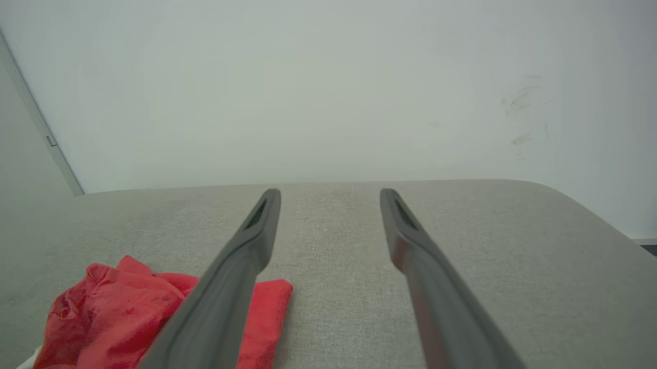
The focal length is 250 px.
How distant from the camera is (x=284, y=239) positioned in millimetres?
336

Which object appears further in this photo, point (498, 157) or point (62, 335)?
point (498, 157)

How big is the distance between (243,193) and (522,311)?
1.483ft

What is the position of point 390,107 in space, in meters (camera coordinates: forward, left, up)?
(0.623, -0.159, 0.183)

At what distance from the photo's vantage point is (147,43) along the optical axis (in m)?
0.65

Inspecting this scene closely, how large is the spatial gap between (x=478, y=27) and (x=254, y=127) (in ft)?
1.92

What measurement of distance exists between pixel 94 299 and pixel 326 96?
57.0 centimetres

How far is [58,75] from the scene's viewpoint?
719 mm

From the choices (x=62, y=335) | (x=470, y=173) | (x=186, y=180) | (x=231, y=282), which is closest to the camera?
(x=231, y=282)

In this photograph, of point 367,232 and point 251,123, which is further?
point 251,123

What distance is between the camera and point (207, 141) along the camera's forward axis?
0.74 meters

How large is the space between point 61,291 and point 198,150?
52.6 cm

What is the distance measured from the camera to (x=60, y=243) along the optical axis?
0.38 m

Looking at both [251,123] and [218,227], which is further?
[251,123]

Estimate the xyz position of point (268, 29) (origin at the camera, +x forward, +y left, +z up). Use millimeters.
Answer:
(592, 139, 362)

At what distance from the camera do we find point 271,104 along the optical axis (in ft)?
2.18

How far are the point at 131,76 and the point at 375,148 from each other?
0.72 m

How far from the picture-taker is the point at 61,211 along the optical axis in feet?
1.66

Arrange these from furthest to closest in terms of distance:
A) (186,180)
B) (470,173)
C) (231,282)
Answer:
(186,180) → (470,173) → (231,282)

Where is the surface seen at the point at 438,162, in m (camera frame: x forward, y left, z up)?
(0.662, -0.296, 0.049)

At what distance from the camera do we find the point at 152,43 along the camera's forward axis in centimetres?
64.3

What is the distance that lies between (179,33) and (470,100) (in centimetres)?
74.2

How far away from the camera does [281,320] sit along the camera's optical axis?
217 millimetres
